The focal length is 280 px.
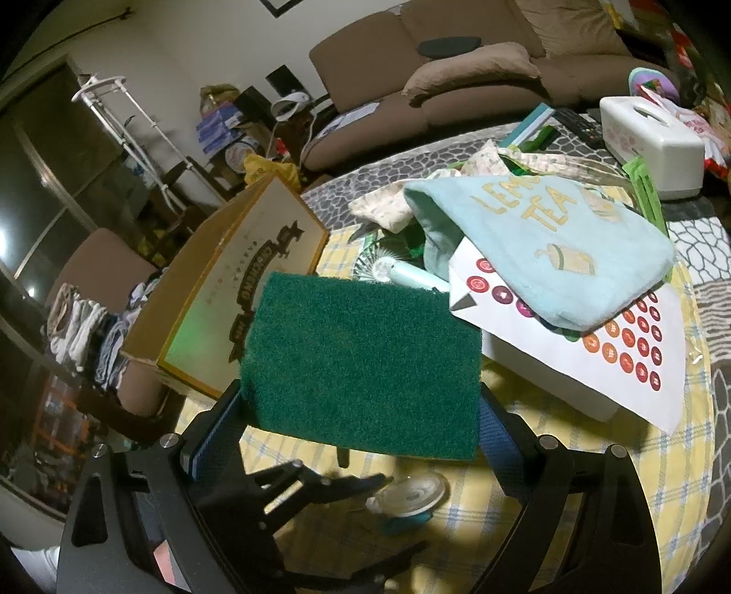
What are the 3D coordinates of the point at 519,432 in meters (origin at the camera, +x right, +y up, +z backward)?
(0.051, -0.041, -0.073)

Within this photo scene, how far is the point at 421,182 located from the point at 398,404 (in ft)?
0.54

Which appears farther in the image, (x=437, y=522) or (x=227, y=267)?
(x=227, y=267)

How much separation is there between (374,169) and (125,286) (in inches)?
48.33

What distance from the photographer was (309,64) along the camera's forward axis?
1273 millimetres

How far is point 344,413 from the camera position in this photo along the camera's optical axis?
100mm

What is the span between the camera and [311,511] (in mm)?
211

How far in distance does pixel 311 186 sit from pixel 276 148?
0.51 meters

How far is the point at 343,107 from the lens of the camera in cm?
135.1

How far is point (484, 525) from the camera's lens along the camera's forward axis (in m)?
0.14

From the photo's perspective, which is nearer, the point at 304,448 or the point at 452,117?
the point at 304,448

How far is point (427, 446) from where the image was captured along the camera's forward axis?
95mm

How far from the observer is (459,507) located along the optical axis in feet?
0.53

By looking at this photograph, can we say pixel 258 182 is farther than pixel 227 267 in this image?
Yes

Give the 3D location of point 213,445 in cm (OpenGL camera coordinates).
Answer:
(-4.7, -4.5, -7.3)

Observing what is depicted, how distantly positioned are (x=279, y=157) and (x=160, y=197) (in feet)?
2.26

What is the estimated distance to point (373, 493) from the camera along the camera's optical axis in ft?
0.66

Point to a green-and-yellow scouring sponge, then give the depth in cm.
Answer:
[361,366], 10.5 cm
